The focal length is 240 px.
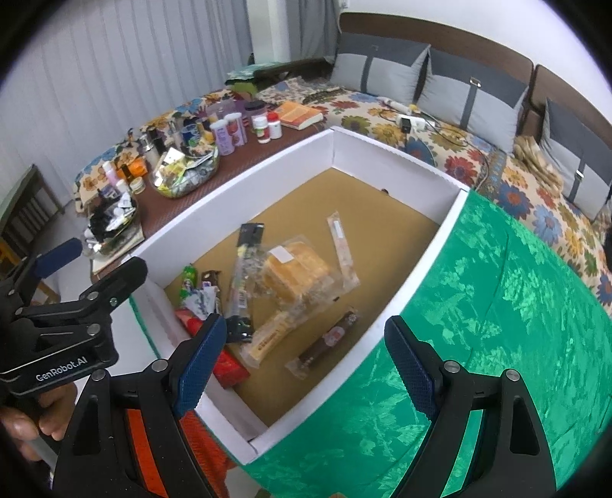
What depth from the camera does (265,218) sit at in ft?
1.43

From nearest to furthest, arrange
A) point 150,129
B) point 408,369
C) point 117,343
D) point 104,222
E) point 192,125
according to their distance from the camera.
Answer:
1. point 408,369
2. point 117,343
3. point 104,222
4. point 150,129
5. point 192,125

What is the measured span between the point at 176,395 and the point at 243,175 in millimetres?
362

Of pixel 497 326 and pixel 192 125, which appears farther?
pixel 192 125

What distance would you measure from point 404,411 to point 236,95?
4.968 ft

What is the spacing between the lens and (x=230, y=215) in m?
0.39

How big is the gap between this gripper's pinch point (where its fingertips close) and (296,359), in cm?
18.0

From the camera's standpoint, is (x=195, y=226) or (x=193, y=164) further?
(x=193, y=164)

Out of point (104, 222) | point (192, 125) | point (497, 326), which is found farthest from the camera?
point (192, 125)

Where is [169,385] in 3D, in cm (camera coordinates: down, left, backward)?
(4.6, 4.7, -6.4)

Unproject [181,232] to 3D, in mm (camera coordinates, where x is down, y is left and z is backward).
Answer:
(-34, 188, -332)

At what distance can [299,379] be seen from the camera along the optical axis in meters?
0.27

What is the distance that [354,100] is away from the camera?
1042 mm

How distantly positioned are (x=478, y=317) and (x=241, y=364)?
0.36 m

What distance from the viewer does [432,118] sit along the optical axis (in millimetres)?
896

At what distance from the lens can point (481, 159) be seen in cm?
68.7

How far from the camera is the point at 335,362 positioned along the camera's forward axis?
277 millimetres

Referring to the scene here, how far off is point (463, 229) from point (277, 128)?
684 mm

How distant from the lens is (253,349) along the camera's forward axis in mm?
281

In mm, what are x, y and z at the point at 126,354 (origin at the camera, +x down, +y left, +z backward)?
(182, 323, -313)

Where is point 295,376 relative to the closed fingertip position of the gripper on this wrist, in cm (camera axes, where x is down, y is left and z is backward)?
(11.7, 1.0, -14.0)

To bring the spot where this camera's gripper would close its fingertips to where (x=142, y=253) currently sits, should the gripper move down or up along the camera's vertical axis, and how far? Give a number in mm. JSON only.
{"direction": "up", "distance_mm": 38}

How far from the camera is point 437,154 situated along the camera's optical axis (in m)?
0.71

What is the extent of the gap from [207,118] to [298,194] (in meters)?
0.62

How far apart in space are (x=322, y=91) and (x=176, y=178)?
0.94m

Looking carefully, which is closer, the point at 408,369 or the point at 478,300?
the point at 408,369

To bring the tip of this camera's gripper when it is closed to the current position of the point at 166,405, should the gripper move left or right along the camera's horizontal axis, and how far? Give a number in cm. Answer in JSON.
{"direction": "left", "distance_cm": 4.3}
